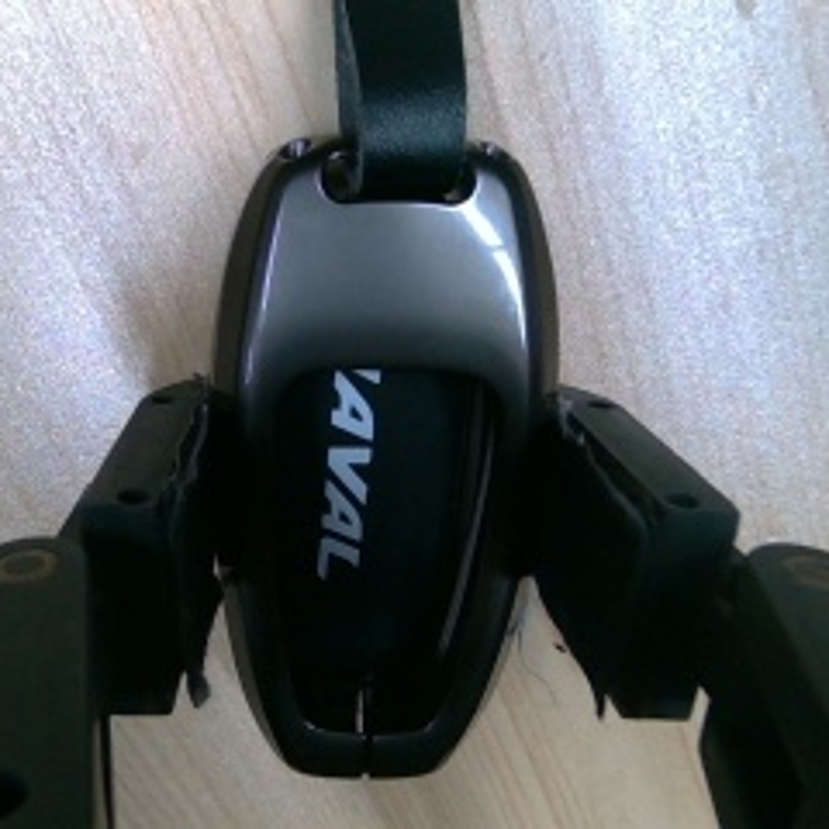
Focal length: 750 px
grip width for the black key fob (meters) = 0.033
